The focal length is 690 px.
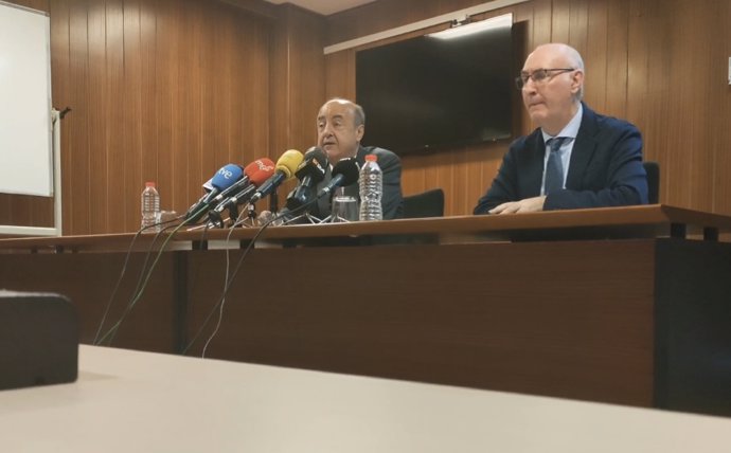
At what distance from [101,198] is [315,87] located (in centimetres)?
175

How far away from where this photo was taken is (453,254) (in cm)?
136

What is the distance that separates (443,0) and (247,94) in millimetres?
1486

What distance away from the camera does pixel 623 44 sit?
12.1ft

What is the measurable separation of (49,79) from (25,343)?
143 inches

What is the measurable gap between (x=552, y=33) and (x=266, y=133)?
2085mm

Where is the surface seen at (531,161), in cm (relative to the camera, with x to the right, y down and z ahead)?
(52, -21, 217)

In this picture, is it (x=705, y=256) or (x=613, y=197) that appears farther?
(x=613, y=197)

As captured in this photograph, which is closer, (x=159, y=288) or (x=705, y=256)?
(x=705, y=256)

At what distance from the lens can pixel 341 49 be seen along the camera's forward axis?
496 centimetres

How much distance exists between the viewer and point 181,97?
4457 mm

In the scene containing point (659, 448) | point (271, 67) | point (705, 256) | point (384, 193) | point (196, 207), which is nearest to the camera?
point (659, 448)

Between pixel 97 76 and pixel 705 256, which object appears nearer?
pixel 705 256

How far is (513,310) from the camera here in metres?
1.26

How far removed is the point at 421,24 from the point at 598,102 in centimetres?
131

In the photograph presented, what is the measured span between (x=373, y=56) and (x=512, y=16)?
104cm

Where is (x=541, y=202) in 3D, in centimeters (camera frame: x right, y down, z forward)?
(43, -6, 168)

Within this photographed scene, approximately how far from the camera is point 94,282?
6.61 feet

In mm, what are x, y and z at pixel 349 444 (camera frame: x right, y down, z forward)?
(-6, 82, 258)

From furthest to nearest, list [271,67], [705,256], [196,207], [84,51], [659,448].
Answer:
[271,67] → [84,51] → [196,207] → [705,256] → [659,448]

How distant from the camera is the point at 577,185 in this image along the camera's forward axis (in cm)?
204

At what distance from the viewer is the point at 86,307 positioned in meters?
2.00

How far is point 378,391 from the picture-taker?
36cm
